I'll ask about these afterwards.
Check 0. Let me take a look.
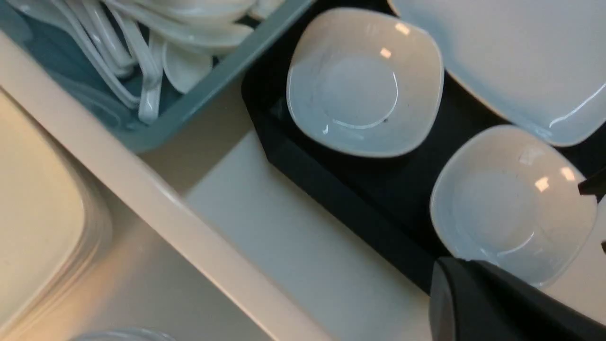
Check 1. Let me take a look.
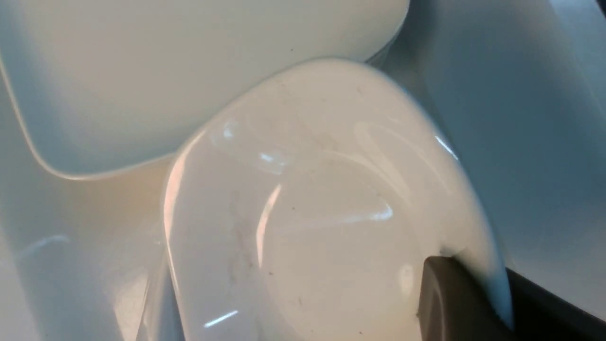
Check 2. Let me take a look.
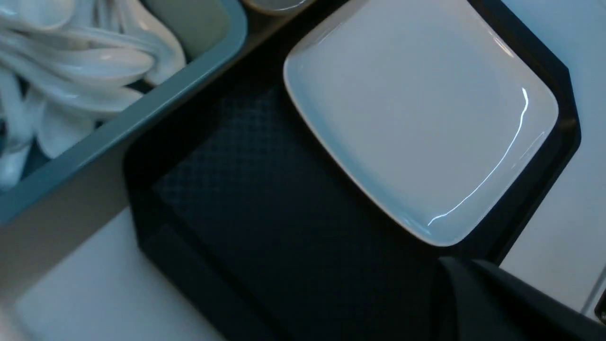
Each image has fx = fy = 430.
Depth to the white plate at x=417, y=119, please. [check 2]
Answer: Roughly 418 millimetres
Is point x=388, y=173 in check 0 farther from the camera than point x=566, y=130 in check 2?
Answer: Nope
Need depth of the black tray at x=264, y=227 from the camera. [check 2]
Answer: Roughly 355 millimetres
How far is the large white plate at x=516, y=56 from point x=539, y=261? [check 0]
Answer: Roughly 179 millimetres
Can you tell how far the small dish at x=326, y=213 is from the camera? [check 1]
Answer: Roughly 143 millimetres
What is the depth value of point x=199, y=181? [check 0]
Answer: Roughly 354 millimetres
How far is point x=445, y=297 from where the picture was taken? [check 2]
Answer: Roughly 94 millimetres
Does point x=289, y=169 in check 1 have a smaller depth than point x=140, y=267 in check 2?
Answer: Yep
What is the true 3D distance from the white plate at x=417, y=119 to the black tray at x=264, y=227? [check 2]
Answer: Roughly 185 millimetres
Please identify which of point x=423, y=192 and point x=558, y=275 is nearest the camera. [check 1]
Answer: Point x=423, y=192
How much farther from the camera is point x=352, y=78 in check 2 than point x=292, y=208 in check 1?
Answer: 261 millimetres
